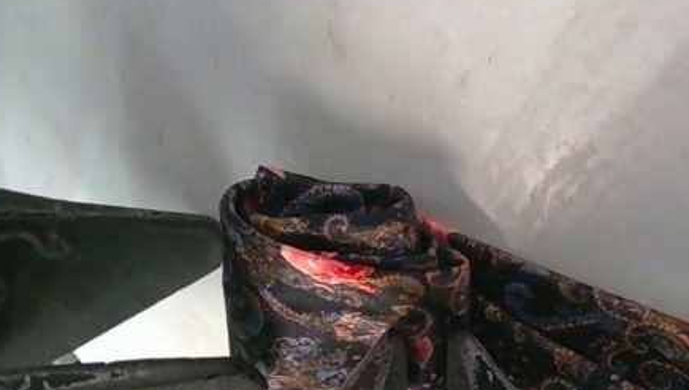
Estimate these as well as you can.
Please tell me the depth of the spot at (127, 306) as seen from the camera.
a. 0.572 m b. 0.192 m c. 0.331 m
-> b.
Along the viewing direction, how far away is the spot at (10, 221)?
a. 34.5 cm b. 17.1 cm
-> b.
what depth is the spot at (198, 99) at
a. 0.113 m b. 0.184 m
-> b.
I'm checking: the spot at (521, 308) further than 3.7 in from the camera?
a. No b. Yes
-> b.
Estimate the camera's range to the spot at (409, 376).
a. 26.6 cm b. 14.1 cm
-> b.
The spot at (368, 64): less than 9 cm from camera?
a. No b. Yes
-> a.
